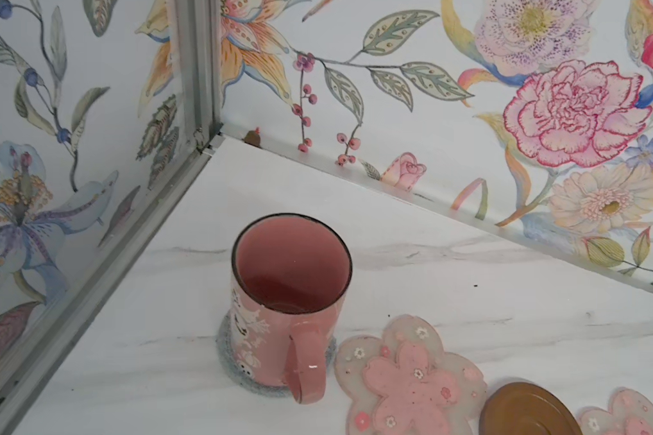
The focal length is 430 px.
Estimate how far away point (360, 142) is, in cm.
58.5
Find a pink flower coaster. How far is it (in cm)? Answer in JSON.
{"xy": [415, 389], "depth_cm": 42.0}
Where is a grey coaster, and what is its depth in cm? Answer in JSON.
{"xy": [231, 367], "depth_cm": 38.3}
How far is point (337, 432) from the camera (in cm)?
37.7
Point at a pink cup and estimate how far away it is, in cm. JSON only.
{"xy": [291, 263], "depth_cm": 36.1}
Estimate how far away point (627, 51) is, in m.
0.460
